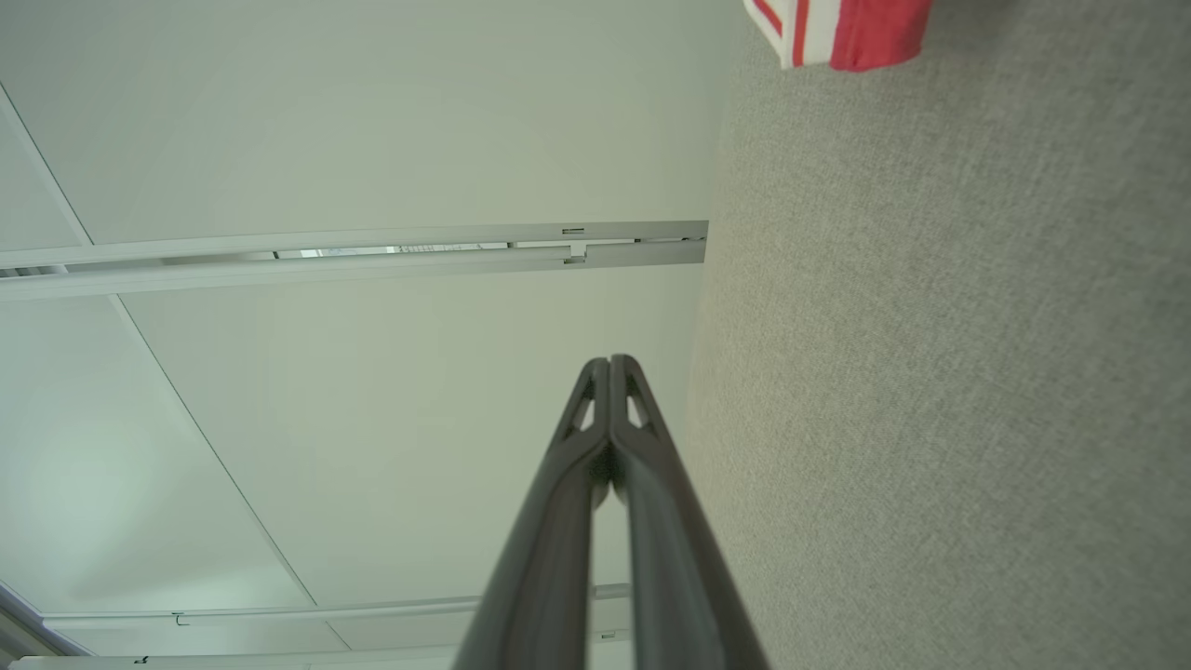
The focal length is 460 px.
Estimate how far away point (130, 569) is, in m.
1.070
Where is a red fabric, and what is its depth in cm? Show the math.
Location: (882, 24)
Endpoints: (836, 35), (922, 35)
Apparent size = 922 − 836 = 86 px
Physical size ≈ 2.3 cm
Depth = focal length × physical size / apparent size = 460 × 2.3 / 86 = 12.3 cm
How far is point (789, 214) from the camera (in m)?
0.247
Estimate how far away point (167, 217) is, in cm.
66.2
